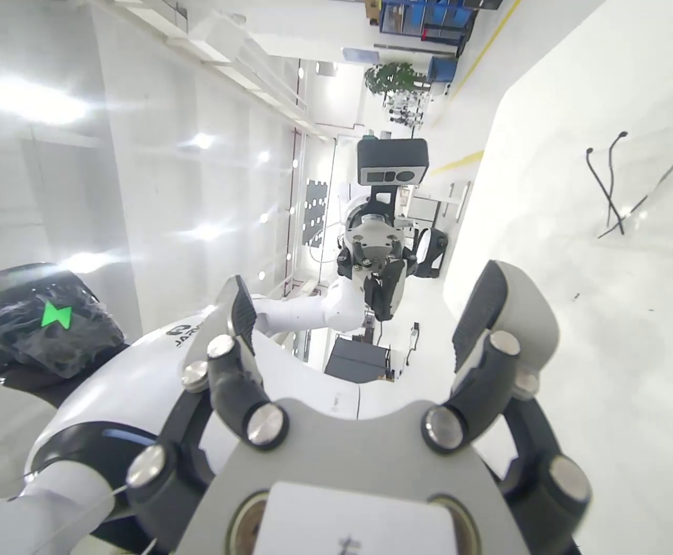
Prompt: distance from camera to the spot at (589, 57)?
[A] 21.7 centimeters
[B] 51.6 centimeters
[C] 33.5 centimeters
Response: C

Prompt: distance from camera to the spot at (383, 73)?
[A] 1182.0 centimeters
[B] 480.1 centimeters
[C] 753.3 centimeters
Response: B

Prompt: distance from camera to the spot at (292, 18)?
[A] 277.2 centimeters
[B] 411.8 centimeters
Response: B

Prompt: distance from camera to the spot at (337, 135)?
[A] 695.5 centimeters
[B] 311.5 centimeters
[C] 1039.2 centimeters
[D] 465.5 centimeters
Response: A

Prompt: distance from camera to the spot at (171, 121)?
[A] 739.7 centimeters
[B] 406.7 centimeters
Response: B

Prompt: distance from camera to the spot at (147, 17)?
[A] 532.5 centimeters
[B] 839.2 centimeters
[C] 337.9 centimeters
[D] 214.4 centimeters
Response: C

